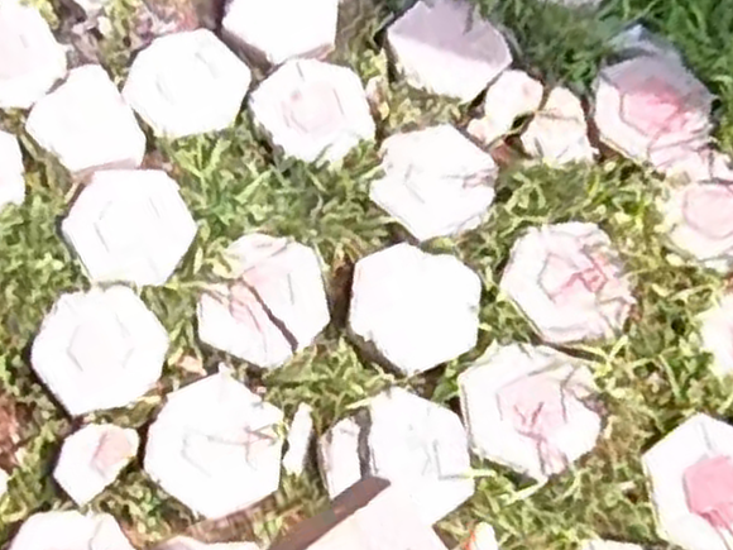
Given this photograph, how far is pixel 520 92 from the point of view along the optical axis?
5.463 feet

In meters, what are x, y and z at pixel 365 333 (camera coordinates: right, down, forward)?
(-0.004, 0.091, 1.483)

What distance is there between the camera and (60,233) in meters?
1.497

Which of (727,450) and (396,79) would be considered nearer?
(727,450)

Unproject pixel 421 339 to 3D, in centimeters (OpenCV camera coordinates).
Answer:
(8.2, 10.0, 149.0)

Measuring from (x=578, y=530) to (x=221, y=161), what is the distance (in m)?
0.795

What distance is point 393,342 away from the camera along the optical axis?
148.5 cm

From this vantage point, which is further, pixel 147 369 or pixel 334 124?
pixel 334 124

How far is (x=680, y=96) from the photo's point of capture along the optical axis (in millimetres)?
1662

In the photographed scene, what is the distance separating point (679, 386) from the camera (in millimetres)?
1498

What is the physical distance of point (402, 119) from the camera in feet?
5.349

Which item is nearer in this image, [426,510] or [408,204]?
[426,510]

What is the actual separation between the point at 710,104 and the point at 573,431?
603 millimetres

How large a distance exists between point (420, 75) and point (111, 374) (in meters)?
0.720

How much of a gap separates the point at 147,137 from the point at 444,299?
1.832 ft

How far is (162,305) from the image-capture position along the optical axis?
147.9 cm

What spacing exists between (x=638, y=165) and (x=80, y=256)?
0.926 m

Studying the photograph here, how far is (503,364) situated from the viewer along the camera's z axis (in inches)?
58.55

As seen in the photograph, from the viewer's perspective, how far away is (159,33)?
1.659 metres

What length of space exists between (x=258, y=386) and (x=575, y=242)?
1.818ft

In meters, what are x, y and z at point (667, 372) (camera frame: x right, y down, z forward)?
(0.450, 0.149, 1.503)
